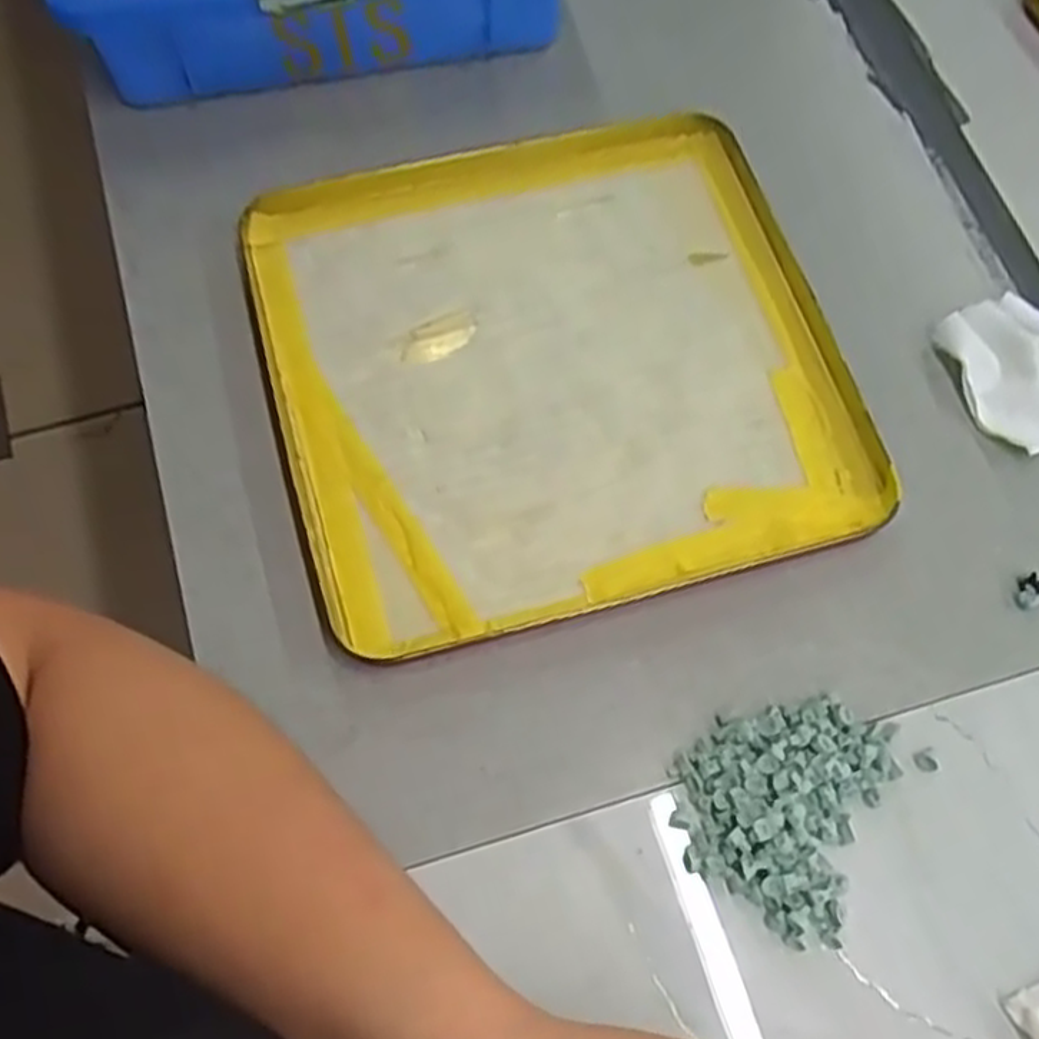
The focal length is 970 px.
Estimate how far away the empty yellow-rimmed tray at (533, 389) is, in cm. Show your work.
Opposite edges: (280, 440), (816, 303)
Actual span ≈ 24.4 cm
Span in pixels = √((816 - 280)² + (440 - 303)²) = 553 px
Distance = focal length × actual span / span in pixels = 970 × 24.4 / 553 = 42.8 cm
